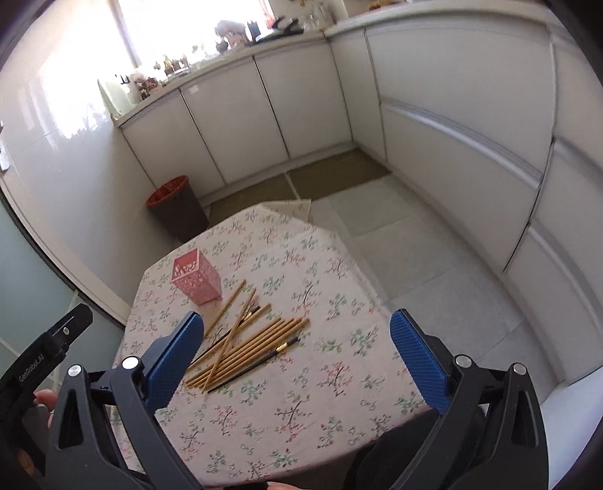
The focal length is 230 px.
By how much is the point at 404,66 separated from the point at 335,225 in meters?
0.67

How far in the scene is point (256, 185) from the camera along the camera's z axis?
1343 millimetres

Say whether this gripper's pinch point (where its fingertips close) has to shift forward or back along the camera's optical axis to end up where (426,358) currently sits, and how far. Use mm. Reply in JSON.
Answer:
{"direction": "back", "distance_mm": 55}

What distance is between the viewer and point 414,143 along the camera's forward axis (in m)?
0.71

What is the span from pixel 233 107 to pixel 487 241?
1227 millimetres

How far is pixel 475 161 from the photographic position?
0.45 meters

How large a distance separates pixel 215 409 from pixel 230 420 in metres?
0.04

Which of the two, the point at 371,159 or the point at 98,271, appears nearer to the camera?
the point at 98,271

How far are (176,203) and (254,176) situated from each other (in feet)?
1.66

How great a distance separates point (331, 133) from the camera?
1221 mm

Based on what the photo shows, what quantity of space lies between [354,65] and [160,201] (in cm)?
109.2

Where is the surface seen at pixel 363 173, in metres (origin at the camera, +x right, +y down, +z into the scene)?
(0.339, -0.392, 1.128)

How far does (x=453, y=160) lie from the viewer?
21.37 inches

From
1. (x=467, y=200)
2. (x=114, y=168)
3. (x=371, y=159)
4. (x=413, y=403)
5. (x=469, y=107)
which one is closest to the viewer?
(x=413, y=403)

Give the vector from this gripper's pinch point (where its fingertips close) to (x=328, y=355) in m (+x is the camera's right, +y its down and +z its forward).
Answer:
(0.048, 0.133, 0.213)

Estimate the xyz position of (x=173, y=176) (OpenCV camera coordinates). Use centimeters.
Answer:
(-71.3, -41.7, 115.3)

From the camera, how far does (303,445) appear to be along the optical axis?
0.813ft

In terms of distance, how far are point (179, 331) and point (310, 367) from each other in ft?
0.99

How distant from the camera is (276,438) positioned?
263 millimetres

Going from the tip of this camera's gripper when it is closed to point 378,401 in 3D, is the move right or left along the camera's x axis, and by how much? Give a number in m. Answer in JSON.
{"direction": "right", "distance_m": 0.116}

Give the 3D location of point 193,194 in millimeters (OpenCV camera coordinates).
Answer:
(-539, -284, 1096)

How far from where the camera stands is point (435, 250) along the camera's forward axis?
70.5 centimetres

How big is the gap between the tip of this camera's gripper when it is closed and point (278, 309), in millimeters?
313

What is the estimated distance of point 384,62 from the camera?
22.93 inches

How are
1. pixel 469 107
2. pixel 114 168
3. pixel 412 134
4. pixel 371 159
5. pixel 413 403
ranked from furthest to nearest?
pixel 371 159 → pixel 114 168 → pixel 412 134 → pixel 469 107 → pixel 413 403

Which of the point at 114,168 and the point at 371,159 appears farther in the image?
the point at 371,159

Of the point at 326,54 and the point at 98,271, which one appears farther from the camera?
the point at 326,54
